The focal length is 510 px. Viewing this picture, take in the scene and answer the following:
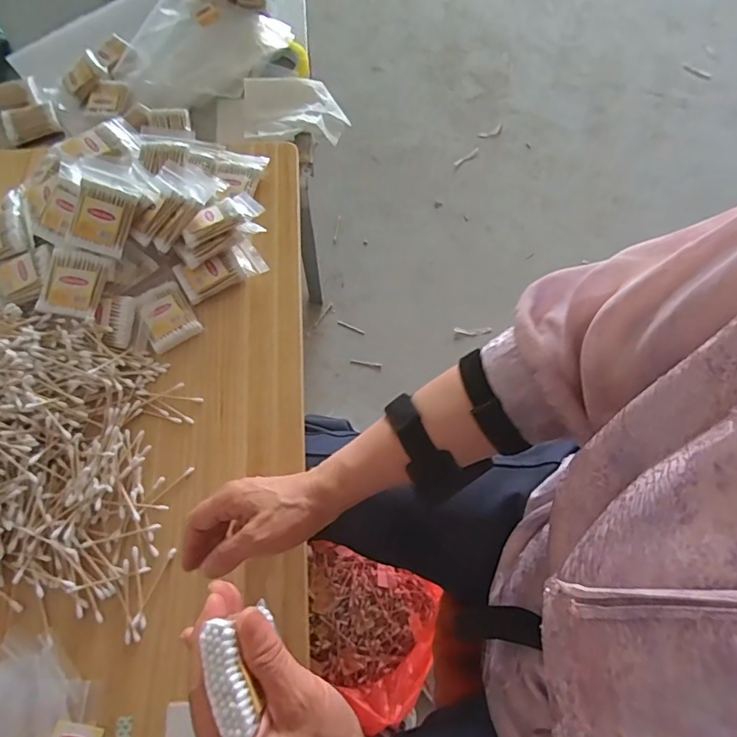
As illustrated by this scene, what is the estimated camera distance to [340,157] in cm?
128.5

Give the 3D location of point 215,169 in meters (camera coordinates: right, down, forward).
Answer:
(-0.196, -0.256, 0.648)

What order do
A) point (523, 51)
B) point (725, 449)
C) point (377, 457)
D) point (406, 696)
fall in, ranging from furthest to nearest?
point (523, 51)
point (406, 696)
point (377, 457)
point (725, 449)

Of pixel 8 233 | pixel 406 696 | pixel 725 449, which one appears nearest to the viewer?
pixel 725 449

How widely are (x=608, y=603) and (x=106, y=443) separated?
480 millimetres

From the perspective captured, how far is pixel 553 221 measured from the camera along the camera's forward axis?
121.8 cm

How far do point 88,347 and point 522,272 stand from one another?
920 millimetres

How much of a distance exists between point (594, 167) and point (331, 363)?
0.833 metres

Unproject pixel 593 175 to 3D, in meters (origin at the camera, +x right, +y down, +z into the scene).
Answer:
(0.562, -0.484, 1.264)

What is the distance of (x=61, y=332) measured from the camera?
1.759 feet

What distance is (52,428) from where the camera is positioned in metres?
0.507

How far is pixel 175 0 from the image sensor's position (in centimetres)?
80.2

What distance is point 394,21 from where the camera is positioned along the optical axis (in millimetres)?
1482

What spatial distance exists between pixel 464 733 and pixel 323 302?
2.849ft

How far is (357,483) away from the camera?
0.382m

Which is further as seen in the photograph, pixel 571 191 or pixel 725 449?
pixel 571 191

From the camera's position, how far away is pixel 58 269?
54.4 cm

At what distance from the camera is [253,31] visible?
0.794 m

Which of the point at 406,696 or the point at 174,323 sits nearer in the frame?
the point at 174,323

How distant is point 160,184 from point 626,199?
3.608 feet

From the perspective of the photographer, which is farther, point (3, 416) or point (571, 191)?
point (571, 191)

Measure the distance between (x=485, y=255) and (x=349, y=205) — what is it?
0.354 m

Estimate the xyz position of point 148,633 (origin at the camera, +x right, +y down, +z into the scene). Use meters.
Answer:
(-0.204, 0.245, 0.467)
